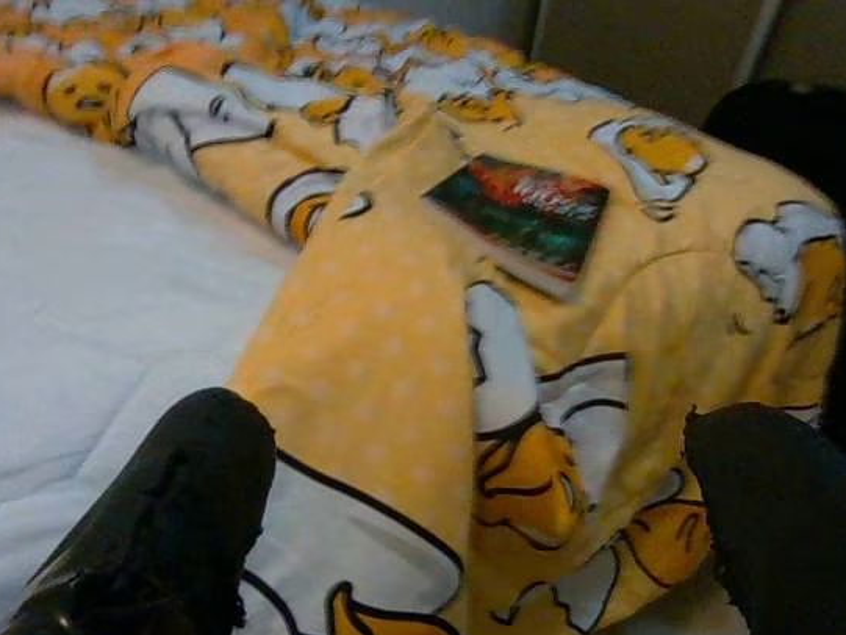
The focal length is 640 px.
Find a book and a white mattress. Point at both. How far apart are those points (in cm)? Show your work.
Book: pixel (537, 218), depth ≈ 55.1 cm
White mattress: pixel (102, 290), depth ≈ 44.8 cm
Gap across the image ≈ 33.0 cm
Depth gap = 55.1 − 44.8 = 10.3 cm
Total distance = √(gap across the image² + depth gap²) = √(33.0² + 10.3²) = 34.6 cm
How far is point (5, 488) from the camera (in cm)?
33.1
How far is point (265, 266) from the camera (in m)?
0.486
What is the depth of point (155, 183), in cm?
57.5
